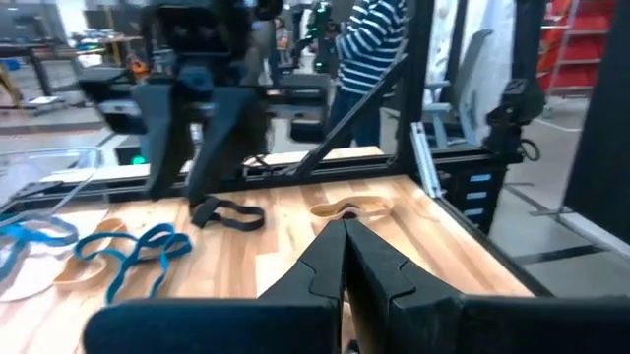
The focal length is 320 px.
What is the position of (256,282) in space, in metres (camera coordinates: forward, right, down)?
(0.392, -0.075, 0.127)

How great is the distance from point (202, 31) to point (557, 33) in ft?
16.811

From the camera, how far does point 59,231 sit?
1.535 feet

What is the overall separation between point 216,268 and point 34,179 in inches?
18.21

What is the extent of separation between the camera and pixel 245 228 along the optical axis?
490 millimetres

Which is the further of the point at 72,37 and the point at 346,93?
the point at 72,37

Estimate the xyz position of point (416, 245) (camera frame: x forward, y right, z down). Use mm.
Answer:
(455, 143, 94)

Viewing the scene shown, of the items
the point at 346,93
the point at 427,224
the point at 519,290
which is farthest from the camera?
the point at 346,93

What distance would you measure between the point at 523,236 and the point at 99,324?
2.301m

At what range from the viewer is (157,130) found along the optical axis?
8.18 inches

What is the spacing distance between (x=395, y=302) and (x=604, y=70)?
2.464 meters

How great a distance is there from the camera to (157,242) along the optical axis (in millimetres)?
450

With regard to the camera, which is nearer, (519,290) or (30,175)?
(519,290)

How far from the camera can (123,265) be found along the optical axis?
15.80 inches

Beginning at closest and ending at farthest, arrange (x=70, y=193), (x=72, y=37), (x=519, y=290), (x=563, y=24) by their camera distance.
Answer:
(x=519, y=290) < (x=70, y=193) < (x=563, y=24) < (x=72, y=37)

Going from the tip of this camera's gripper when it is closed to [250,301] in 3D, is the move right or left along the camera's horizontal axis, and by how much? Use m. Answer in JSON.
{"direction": "left", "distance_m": 0.017}

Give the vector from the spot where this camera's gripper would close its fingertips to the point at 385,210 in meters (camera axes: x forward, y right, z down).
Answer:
(0.411, 0.101, 0.032)

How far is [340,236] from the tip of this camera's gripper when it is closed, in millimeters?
21

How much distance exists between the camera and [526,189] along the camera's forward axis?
2.470 metres

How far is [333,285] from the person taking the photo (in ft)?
0.204

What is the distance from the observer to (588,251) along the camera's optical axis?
5.866 ft

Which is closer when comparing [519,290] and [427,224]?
[519,290]

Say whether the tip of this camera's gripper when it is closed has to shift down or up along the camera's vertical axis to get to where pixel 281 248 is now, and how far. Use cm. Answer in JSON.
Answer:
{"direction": "down", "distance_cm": 7.9}

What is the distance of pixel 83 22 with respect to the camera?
4.807 m

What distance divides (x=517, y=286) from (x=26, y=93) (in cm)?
651.3

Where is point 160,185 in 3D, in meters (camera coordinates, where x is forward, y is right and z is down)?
(0.196, -0.096, 0.003)

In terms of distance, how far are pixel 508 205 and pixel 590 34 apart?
330.3 cm
